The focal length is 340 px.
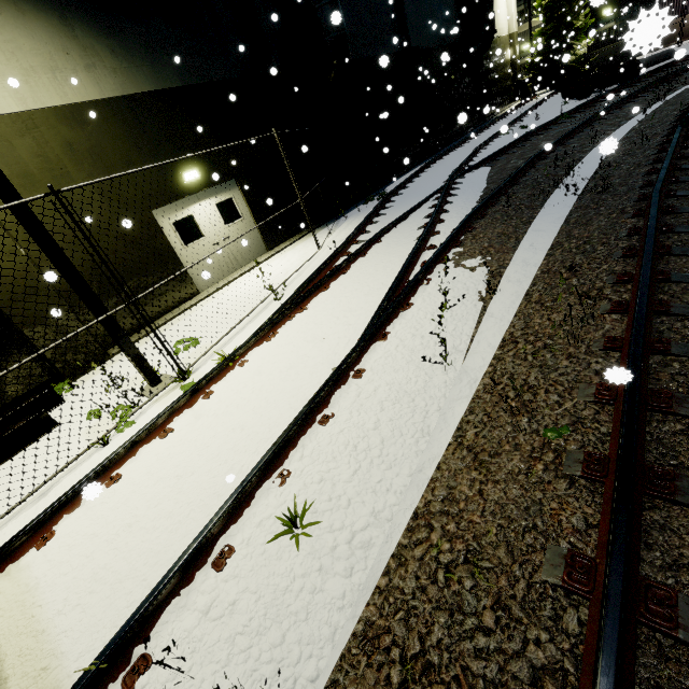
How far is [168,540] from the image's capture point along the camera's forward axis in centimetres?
289

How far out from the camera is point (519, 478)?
242 centimetres

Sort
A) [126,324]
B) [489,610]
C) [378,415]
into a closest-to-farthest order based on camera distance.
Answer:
[489,610] → [378,415] → [126,324]

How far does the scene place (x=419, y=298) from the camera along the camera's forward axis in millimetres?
5031

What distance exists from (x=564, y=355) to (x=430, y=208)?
6.73 meters

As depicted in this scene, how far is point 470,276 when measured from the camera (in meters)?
5.25

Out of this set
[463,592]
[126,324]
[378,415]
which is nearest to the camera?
[463,592]

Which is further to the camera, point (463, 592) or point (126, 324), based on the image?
point (126, 324)

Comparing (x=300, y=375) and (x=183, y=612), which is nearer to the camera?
(x=183, y=612)

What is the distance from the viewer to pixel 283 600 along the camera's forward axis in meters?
2.25

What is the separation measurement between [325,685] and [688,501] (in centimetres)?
227

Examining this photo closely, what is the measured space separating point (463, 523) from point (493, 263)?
4321 millimetres

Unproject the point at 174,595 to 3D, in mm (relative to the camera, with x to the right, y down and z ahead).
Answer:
(-1194, 1770, 2426)

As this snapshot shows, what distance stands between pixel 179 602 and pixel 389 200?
37.0ft

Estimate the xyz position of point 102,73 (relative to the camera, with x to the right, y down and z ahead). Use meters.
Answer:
(-5.69, -6.37, 8.11)

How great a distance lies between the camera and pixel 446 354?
3.55 metres

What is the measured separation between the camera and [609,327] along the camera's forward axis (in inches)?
130

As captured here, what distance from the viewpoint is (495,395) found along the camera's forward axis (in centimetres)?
320

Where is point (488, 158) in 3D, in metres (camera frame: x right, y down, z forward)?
(4.90, -6.33, 11.74)

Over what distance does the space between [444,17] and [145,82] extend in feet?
67.4

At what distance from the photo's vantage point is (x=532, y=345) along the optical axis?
3.58 m

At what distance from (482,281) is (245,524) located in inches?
172

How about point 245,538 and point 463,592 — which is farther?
point 245,538
